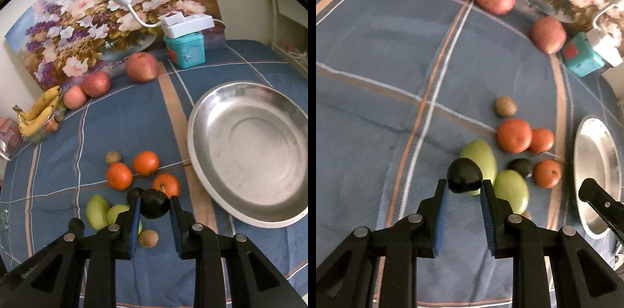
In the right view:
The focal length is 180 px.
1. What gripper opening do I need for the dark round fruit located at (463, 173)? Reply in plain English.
The dark round fruit located at (463, 173): about 2.5 cm.
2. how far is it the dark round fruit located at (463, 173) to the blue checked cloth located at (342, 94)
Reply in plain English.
Just about 14.5 cm.
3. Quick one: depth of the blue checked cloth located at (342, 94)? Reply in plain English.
Its depth is about 15.4 cm.
